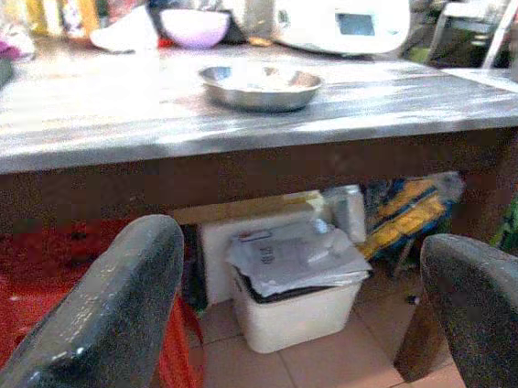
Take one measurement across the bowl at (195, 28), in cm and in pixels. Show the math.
Real size ≈ 13.2 cm
Edges: (164, 28), (227, 28)
Size in the image = 227 - 164 = 63 px
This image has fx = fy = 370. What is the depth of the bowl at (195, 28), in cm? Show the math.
Distance = focal length · real size / size in the image = 370 · 13.2 / 63 = 77.5 cm
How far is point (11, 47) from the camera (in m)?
0.510
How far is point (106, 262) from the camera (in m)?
0.071
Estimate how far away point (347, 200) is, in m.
1.053
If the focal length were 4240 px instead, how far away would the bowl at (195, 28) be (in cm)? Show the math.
Distance = focal length · real size / size in the image = 4240 · 13.2 / 63 = 888.4 cm
